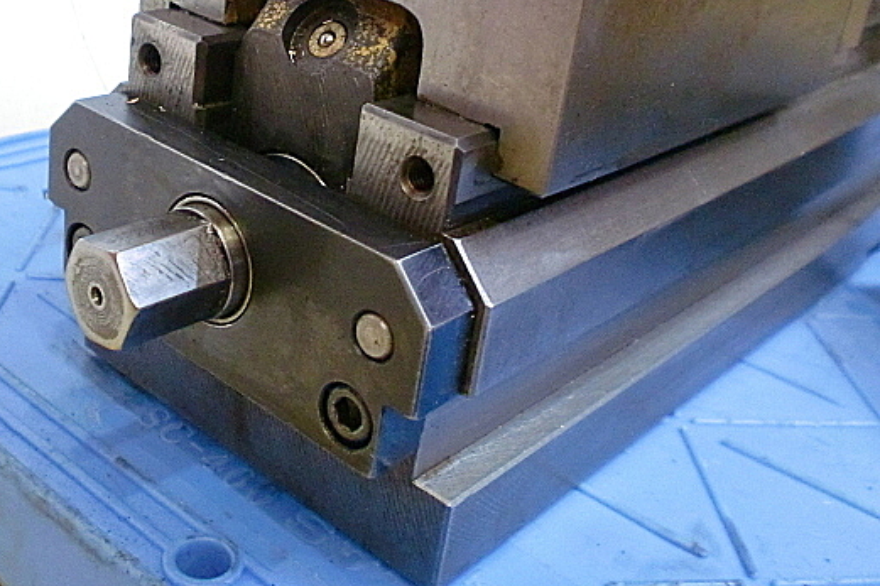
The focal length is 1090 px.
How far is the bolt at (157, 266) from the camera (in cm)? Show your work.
Endpoints: (69, 301), (245, 247)
Physical size ≈ 3.5 cm
Apparent size = √((245 - 69)² + (301 - 247)²) = 184 px
Distance from the camera = focal length × physical size / apparent size = 1090 × 3.5 / 184 = 20.7 cm
